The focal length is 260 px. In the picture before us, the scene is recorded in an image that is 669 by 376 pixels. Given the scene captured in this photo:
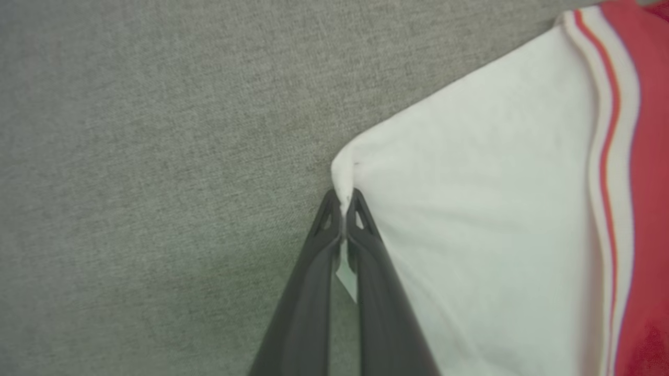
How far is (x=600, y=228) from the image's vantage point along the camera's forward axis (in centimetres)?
9.9

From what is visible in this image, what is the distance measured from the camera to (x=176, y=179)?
101 mm

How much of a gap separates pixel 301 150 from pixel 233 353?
0.089m

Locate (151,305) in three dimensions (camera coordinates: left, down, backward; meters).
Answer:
(0.076, 0.052, -0.103)

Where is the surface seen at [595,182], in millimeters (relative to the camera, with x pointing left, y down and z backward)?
(-106, 1, -99)

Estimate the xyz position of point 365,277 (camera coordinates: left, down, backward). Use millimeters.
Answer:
(-9, 26, -68)

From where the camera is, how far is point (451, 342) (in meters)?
0.102

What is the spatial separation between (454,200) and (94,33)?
0.164 metres

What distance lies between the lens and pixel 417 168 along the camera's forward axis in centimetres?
10.0

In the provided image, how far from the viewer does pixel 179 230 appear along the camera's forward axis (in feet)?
0.334

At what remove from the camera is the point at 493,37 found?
0.098 meters

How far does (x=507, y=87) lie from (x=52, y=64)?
0.628 feet

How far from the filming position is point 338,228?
0.083 m

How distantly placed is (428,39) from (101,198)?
0.147 meters

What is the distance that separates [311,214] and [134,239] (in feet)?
0.243

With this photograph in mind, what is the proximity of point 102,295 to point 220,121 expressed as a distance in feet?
0.296

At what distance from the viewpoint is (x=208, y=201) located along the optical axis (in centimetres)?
10.1

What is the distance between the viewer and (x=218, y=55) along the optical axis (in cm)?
10.0
